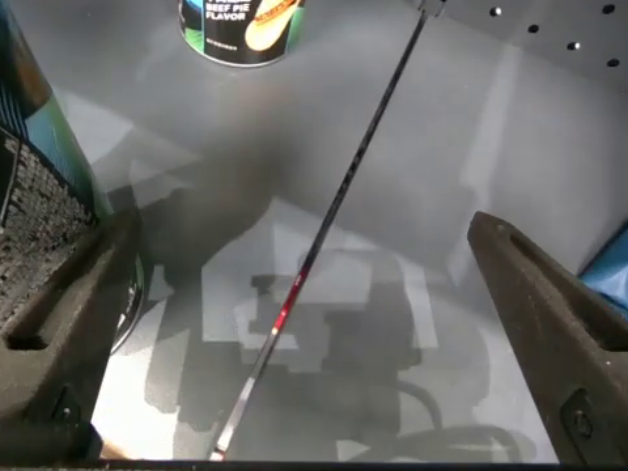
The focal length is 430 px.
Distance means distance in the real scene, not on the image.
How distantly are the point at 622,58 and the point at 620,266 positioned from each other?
0.136 metres

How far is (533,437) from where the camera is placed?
178mm

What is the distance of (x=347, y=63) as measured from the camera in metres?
0.254

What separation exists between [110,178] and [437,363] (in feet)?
0.560

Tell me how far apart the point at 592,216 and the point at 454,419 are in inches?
5.40

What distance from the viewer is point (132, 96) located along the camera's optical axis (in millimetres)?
220

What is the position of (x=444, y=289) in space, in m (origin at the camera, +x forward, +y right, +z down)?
(0.200, 0.059, 0.025)

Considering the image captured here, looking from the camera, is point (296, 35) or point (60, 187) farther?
point (296, 35)

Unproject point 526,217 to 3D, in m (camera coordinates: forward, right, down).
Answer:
(0.227, 0.108, -0.009)

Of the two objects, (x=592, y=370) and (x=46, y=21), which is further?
(x=46, y=21)

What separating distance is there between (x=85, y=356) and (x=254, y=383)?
0.306 ft

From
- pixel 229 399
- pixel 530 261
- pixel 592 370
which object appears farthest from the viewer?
pixel 229 399

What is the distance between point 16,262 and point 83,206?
0.071 feet

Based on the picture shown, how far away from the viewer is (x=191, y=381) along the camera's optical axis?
16.2 cm

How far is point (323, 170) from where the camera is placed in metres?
0.217

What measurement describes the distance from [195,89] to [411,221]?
0.135 meters

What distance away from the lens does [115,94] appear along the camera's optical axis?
8.62 inches

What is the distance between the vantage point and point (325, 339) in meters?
0.179

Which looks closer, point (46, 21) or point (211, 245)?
point (211, 245)

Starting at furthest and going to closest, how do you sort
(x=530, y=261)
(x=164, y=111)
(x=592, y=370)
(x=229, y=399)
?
(x=164, y=111)
(x=229, y=399)
(x=530, y=261)
(x=592, y=370)

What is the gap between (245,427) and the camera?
158 millimetres

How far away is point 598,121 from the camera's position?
26.7cm

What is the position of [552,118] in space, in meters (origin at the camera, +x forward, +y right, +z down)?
(0.262, 0.140, -0.069)
